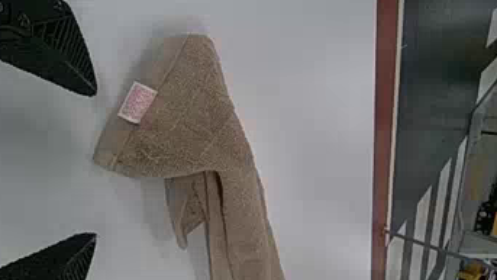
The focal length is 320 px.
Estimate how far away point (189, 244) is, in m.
0.306
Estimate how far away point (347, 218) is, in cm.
54.4
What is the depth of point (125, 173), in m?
0.234
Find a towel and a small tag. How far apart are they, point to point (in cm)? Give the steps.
Towel: pixel (184, 147), depth ≈ 24.7 cm
Small tag: pixel (142, 95), depth ≈ 22.3 cm
Gap in the image plane ≈ 4.5 cm
Depth gap = 24.7 - 22.3 = 2.4 cm
Distance = √(gap in the image plane² + depth gap²) = √(4.5² + 2.4²) = 5.1 cm
